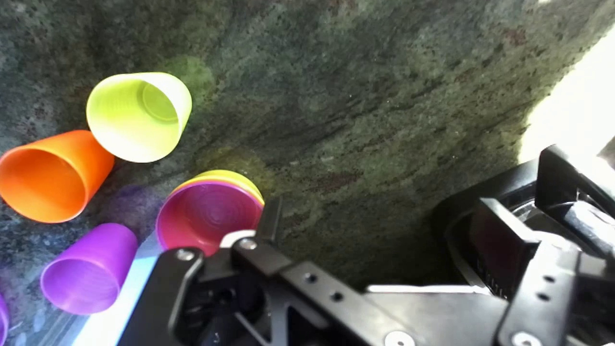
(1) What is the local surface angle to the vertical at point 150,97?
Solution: roughly 85°
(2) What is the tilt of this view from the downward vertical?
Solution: roughly 25°
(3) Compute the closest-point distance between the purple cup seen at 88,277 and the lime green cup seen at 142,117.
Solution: roughly 4.8in
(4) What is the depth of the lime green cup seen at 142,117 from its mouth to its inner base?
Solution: roughly 3.3in
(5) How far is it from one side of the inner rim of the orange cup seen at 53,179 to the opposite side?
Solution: roughly 2.8in
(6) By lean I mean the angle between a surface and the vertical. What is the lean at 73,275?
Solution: roughly 54°
